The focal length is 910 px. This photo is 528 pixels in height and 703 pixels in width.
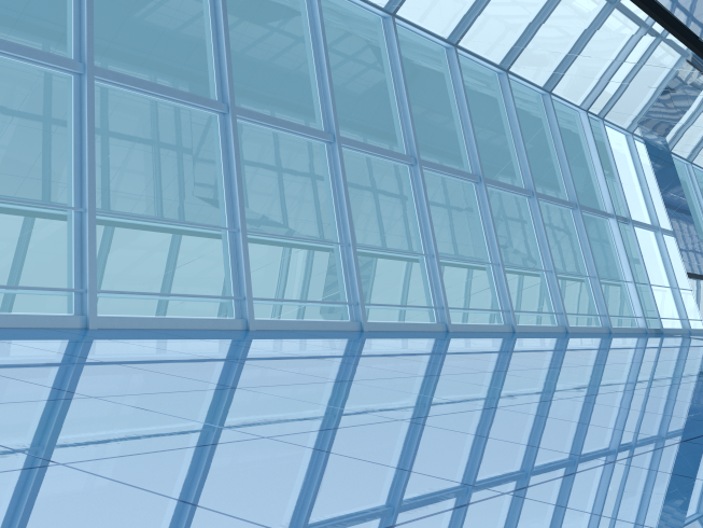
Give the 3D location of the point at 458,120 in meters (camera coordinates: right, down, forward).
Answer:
(4.68, -6.03, 40.25)

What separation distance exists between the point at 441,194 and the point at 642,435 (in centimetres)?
3449

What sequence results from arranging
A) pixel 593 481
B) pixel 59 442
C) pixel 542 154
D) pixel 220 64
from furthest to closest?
pixel 542 154, pixel 220 64, pixel 593 481, pixel 59 442

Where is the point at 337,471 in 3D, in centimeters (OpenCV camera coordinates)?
(-5, 64, 341)

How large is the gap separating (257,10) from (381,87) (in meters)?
10.2

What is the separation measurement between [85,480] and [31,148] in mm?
54807

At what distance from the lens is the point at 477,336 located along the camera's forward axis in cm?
1245

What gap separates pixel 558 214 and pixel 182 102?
29545 millimetres

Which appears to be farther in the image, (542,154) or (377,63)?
(377,63)

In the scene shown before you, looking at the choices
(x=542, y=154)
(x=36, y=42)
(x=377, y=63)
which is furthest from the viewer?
(x=36, y=42)

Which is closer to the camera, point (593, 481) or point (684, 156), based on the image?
point (593, 481)

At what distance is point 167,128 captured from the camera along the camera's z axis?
5045cm

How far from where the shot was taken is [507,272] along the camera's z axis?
36924 millimetres

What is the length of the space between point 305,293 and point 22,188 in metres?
20.8

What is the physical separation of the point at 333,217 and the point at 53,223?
62.5 feet

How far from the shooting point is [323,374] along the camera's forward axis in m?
6.33

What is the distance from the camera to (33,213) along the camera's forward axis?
5393 cm

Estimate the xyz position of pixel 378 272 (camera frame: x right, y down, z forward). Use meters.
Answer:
(1.14, 0.27, 40.67)

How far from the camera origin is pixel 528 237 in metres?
37.1

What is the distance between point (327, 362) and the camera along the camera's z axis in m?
7.15

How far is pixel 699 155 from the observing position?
79.2 ft

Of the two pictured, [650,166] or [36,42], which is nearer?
[650,166]

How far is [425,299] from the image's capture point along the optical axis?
127ft
